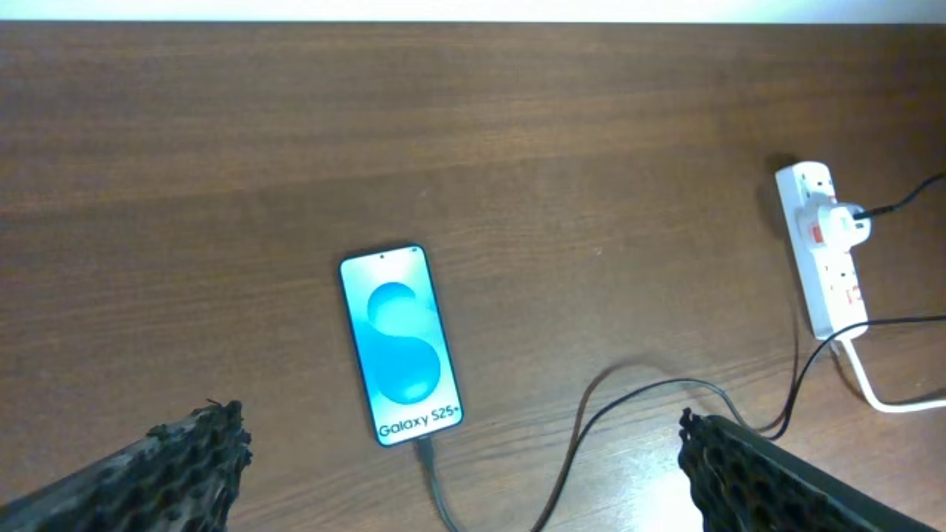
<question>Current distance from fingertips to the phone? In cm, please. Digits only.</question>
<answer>31.7</answer>
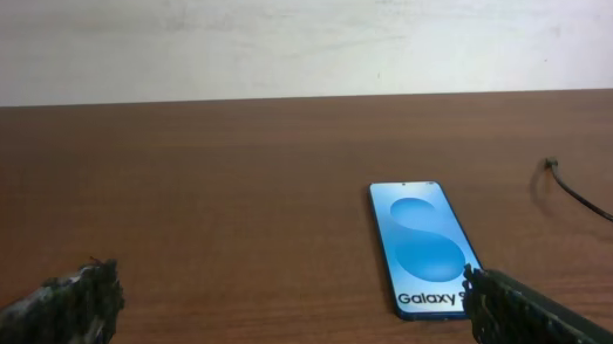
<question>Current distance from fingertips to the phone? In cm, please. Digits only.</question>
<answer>25.3</answer>
